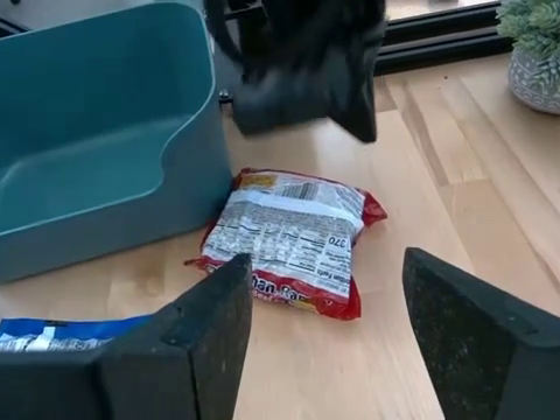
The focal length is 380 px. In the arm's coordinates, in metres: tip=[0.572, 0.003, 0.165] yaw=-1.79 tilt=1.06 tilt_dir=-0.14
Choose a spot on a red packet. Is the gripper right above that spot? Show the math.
Red packet: pixel (292, 238)
Where the gripper would land: (345, 409)
Error right in the picture ≈ -0.028 m
Error up in the picture ≈ 0.106 m
Picture right, in the arm's axes = (cos(yaw), sin(yaw)) = (cos(-1.79), sin(-1.79)) = (-0.217, -0.976)
Picture up, in the arm's axes = (-sin(yaw), cos(yaw)) = (0.976, -0.217)
Move = error right × picture right + error up × picture up = -0.028 × (-0.217, -0.976) + 0.106 × (0.976, -0.217) = (0.110, 0.004) m
Target = tip + move = (0.572, 0.003) + (0.110, 0.004) = (0.682, 0.007) m
Length of the move = √(0.110² + 0.004²) = 0.110 m
Lined up (within 0.02 m)? 0.110 ≥ 0.02, so no
